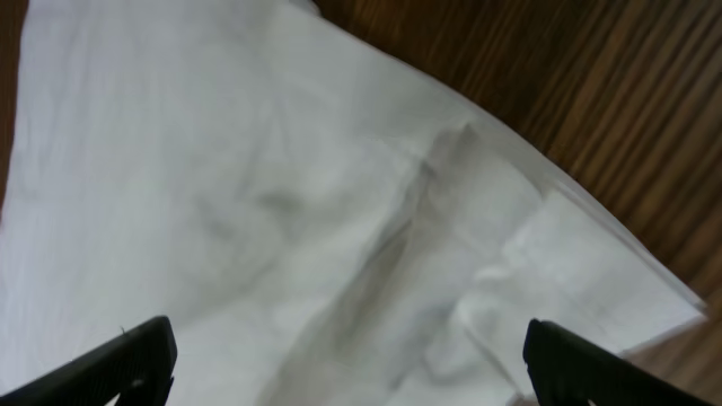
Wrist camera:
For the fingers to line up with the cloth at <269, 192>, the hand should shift 4 centimetres to the left.
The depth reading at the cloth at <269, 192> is 18 centimetres.
